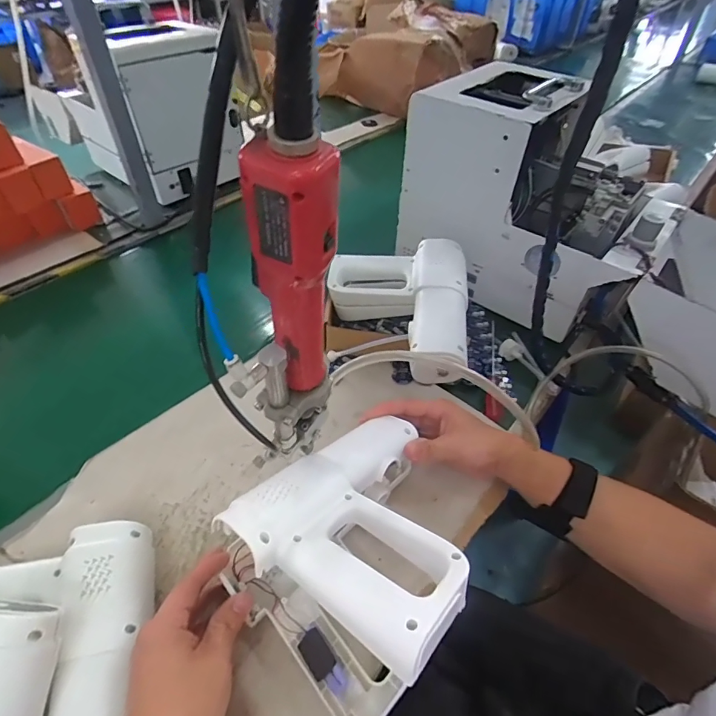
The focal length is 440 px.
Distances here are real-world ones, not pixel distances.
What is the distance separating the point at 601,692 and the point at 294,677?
1.030ft

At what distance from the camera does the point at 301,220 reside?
19.5 cm

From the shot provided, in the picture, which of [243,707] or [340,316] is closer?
[243,707]

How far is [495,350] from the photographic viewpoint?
0.627 meters

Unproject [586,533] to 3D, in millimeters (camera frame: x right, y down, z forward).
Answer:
(220, 170, 428)

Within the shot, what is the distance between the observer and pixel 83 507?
18.16 inches

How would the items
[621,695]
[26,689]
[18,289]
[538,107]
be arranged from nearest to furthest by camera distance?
[26,689], [621,695], [538,107], [18,289]

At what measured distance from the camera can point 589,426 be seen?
1405 millimetres

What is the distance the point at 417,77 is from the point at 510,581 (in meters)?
1.369

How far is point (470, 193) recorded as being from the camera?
605 mm

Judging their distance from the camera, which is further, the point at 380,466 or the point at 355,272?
the point at 355,272

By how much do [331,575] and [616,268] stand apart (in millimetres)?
482

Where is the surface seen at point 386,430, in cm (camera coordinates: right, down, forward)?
(2.9, 7.4, 45.5)

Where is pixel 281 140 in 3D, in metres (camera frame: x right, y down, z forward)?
(-0.031, -0.087, 0.177)

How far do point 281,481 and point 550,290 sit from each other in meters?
0.451

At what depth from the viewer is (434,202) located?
645mm

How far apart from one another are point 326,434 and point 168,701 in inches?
11.36

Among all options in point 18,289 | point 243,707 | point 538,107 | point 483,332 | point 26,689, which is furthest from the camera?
point 18,289

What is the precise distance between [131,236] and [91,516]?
574mm

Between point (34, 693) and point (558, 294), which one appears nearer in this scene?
point (34, 693)

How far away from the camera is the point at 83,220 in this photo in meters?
0.859

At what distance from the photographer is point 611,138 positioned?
1.249m

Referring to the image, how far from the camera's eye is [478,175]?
58.4cm
